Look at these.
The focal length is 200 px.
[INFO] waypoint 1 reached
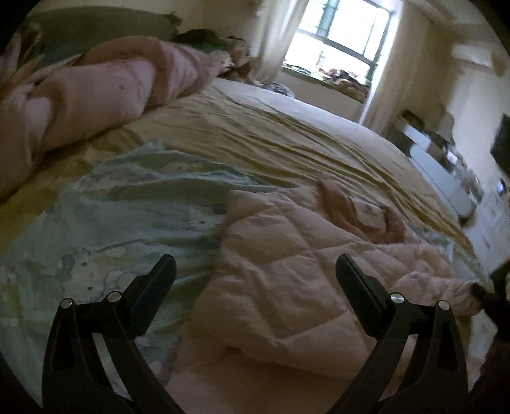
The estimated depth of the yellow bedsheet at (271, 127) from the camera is 66.4cm.
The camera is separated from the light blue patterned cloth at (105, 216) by 24.3cm.
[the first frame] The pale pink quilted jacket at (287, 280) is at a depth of 17.4cm.
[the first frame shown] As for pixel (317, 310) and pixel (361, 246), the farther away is pixel (361, 246).
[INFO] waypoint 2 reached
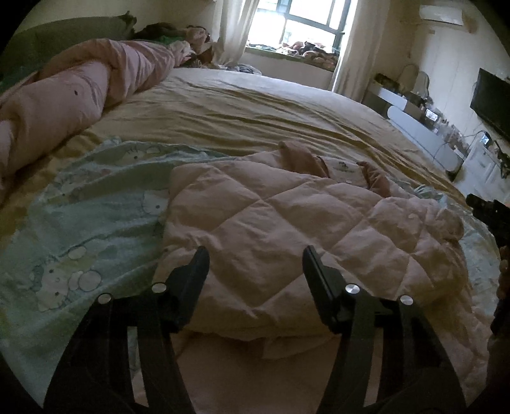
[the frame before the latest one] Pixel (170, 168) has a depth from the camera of 35.3cm.
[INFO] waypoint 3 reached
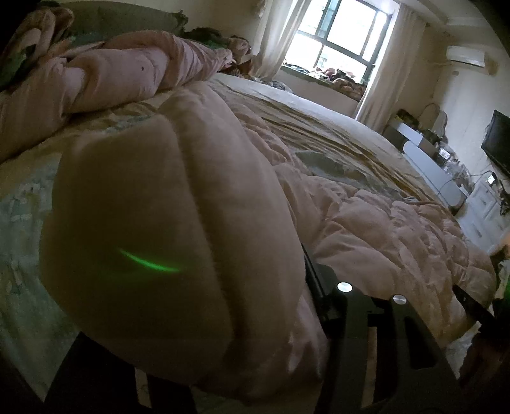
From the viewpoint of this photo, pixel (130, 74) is 43.5cm away.
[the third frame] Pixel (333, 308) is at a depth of 6.6cm.
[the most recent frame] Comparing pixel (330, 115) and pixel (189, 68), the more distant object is pixel (330, 115).
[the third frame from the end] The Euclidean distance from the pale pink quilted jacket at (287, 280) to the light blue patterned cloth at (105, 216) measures 27.9cm.
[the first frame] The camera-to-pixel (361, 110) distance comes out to 218.8cm.
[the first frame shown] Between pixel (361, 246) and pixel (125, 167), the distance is 42.7cm.
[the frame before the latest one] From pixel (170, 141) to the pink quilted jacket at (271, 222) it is 31.1cm.
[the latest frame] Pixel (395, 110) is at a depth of 208.0cm.
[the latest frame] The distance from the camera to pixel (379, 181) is 54.5cm.
